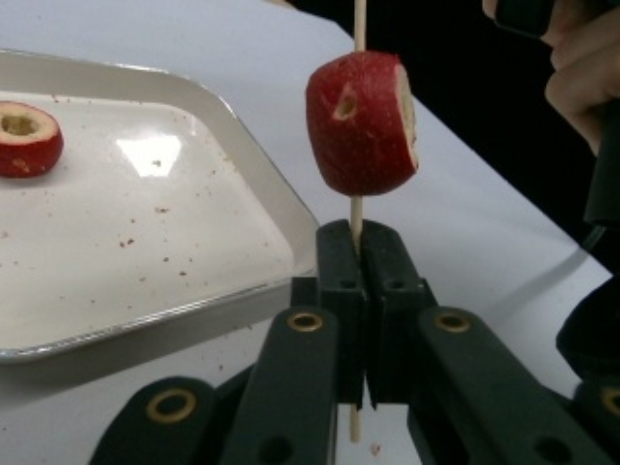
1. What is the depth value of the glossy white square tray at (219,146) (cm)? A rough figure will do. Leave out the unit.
24
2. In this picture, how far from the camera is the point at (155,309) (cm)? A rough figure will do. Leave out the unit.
15
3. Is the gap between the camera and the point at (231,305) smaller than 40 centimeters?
Yes
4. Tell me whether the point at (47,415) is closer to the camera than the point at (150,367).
Yes
